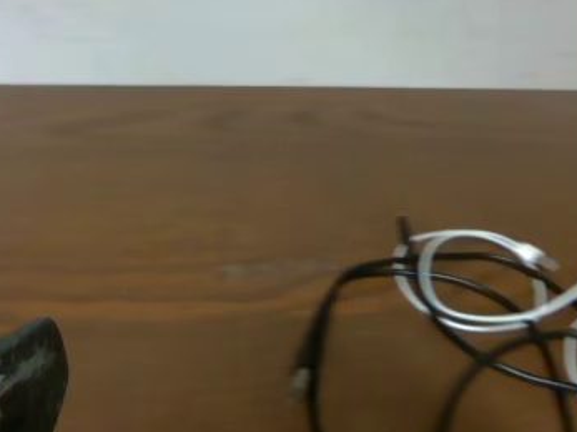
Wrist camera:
Quick one: depth of the surface at (x=536, y=251)? [mm] A rough figure will do.
383 mm
Using depth, how far is the surface at (x=268, y=58) from the surface at (x=34, y=243)? [mm] A rough figure will do.
342 mm
Is the surface at (x=268, y=58) nearer to the point the photo was taken from than the surface at (x=107, y=323)?
No
